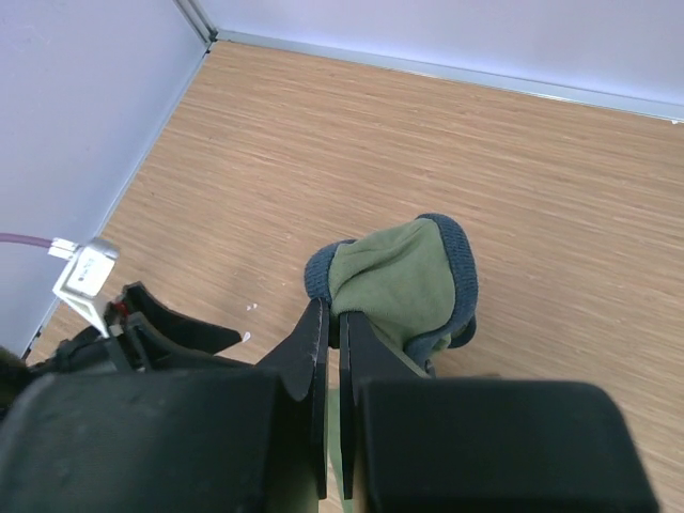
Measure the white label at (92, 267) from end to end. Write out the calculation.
Real span ≈ 3.3 cm
Endpoints: (80, 292), (100, 253)
Apparent span = sqrt((100 - 80)^2 + (292 - 253)^2) = 44 px
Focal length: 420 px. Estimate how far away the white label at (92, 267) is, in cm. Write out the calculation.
Depth = focal length * real span / apparent span = 420 * 3.3 / 44 = 31.5 cm
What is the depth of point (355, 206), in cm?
60.9
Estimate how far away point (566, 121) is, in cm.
56.9
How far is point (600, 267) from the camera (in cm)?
49.8
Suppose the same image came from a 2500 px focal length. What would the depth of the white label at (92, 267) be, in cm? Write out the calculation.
Depth = focal length * real span / apparent span = 2500 * 3.3 / 44 = 187.5 cm
